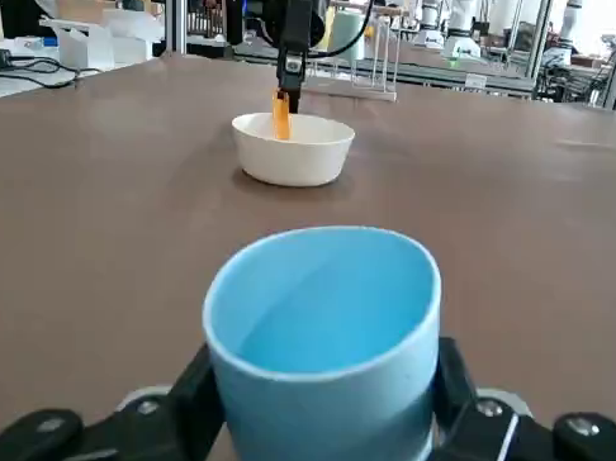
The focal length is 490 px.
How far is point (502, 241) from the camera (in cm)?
39.9
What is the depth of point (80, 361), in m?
0.215
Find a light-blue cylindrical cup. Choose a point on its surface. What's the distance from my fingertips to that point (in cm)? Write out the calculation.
Where the fingertips would meet: at (334, 355), depth: about 15.6 cm
Light-blue cylindrical cup: at (323, 315), depth: about 16.1 cm
Ahead = object depth - fingertip depth = 16.1 - 15.6 = 0.5 cm
Right of the fingertips: about -0.4 cm
Down from the fingertips: about -1.1 cm
Total distance = sqrt(ahead^2 + right^2 + down^2) = sqrt(0.5^2 + (-0.4)^2 + (-1.1)^2) = 1.3 cm
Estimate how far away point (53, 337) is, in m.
0.228
